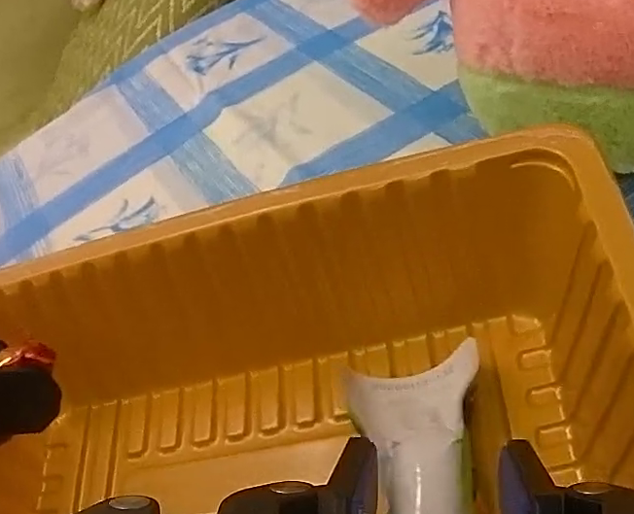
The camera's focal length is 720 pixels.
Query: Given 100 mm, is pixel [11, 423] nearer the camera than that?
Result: No
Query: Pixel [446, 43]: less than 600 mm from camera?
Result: Yes
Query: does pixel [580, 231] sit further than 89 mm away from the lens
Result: Yes
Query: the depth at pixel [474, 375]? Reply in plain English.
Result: It's roughly 245 mm from the lens.
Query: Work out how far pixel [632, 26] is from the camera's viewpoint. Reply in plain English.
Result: 216 mm.
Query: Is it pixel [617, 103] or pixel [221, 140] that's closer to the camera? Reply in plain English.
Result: Should be pixel [617, 103].
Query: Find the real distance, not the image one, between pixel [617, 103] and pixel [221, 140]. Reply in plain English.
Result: Roughly 243 mm.
